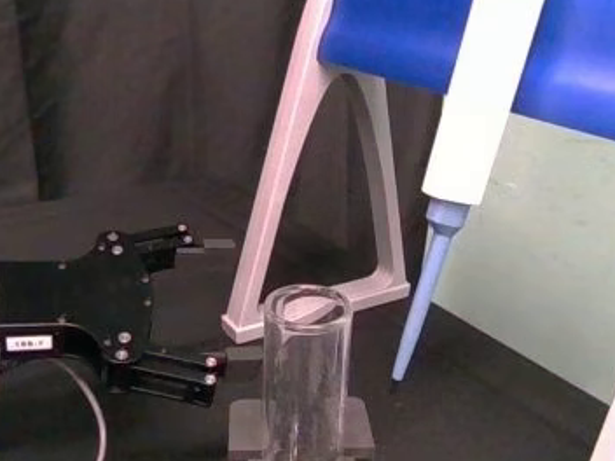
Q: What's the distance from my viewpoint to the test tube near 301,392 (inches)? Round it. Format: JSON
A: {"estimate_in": 6}
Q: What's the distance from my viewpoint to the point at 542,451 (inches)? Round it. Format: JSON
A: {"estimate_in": 17}
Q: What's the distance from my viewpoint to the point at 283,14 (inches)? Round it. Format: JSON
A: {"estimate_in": 31}
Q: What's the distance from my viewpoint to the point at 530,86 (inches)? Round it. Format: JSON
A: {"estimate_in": 13}
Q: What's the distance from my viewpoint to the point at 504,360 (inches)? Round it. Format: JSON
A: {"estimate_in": 21}
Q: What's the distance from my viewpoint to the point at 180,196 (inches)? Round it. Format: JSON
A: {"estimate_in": 31}
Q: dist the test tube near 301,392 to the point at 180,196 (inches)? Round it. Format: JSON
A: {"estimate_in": 26}
